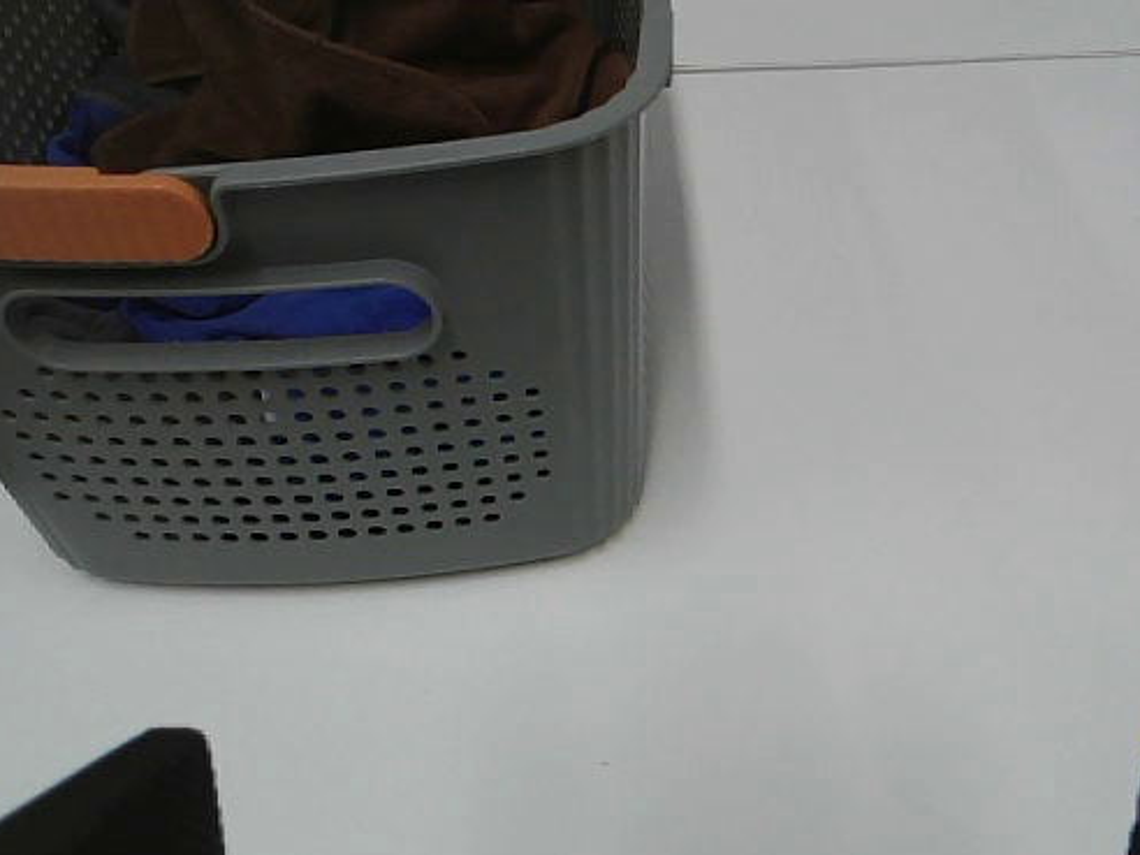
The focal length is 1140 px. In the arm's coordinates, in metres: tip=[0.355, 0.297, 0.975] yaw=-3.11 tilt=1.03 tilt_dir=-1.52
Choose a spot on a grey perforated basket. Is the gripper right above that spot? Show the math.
Grey perforated basket: pixel (337, 464)
Where the gripper would land: below the picture
Error right in the picture ≈ -0.113 m
Error up in the picture ≈ 0.196 m
Picture right, in the arm's axes = (cos(yaw), sin(yaw)) = (cos(-3.11), sin(-3.11)) = (-1.000, -0.032)
Picture up, in the arm's axes = (-sin(yaw), cos(yaw)) = (0.032, -1.000)
Move = error right × picture right + error up × picture up = -0.113 × (-1.000, -0.032) + 0.196 × (0.032, -1.000) = (0.119, -0.192) m
Goal = tip + move = (0.355, 0.297) + (0.119, -0.192) = (0.474, 0.105) m
Distance to move = √(0.119² + (-0.192)²) = 0.226 m
Lined up (within 0.02 m)? 0.226 ≥ 0.02, so no
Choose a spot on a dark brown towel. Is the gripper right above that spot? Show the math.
Dark brown towel: pixel (371, 70)
Where the gripper would land: below the picture
Error right in the picture ≈ -0.114 m
Error up in the picture ≈ 0.344 m
Picture right, in the arm's axes = (cos(yaw), sin(yaw)) = (cos(-3.11), sin(-3.11)) = (-1.000, -0.032)
Picture up, in the arm's axes = (-sin(yaw), cos(yaw)) = (0.032, -1.000)
Move = error right × picture right + error up × picture up = -0.114 × (-1.000, -0.032) + 0.344 × (0.032, -1.000) = (0.125, -0.340) m
Goal = tip + move = (0.355, 0.297) + (0.125, -0.340) = (0.480, -0.043) m
Distance to move = √(0.125² + (-0.340)²) = 0.362 m
Lined up (within 0.02 m)? 0.362 ≥ 0.02, so no
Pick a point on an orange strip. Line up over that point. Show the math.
Orange strip: pixel (70, 214)
Where the gripper would land: below the picture
Error right in the picture ≈ -0.150 m
Error up in the picture ≈ 0.183 m
Picture right, in the arm's axes = (cos(yaw), sin(yaw)) = (cos(-3.11), sin(-3.11)) = (-1.000, -0.032)
Picture up, in the arm's axes = (-sin(yaw), cos(yaw)) = (0.032, -1.000)
Move = error right × picture right + error up × picture up = -0.150 × (-1.000, -0.032) + 0.183 × (0.032, -1.000) = (0.156, -0.178) m
Goal = tip + move = (0.355, 0.297) + (0.156, -0.178) = (0.511, 0.119) m
Distance to move = √(0.156² + (-0.178)²) = 0.237 m
Lined up before moving (within 0.02 m)? 0.237 ≥ 0.02, so no
